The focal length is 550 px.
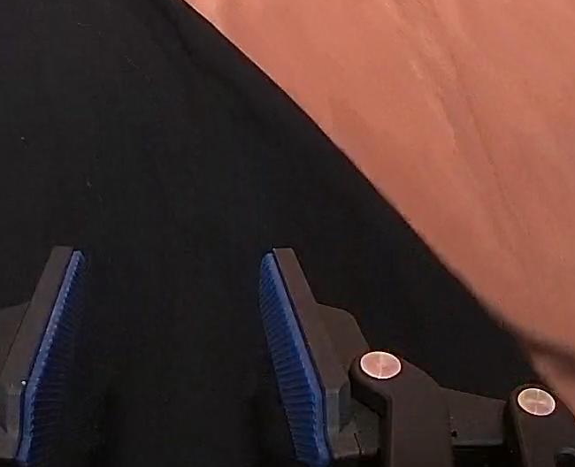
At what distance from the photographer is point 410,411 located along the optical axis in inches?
3.11

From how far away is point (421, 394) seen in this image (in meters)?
0.083

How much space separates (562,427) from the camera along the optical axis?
0.075 meters

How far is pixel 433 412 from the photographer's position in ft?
0.259

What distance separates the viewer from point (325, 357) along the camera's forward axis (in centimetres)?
9.0

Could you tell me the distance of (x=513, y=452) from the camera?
0.074 meters

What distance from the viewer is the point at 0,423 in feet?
0.224

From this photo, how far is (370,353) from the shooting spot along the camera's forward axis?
0.091m

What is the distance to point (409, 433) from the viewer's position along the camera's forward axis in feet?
0.245
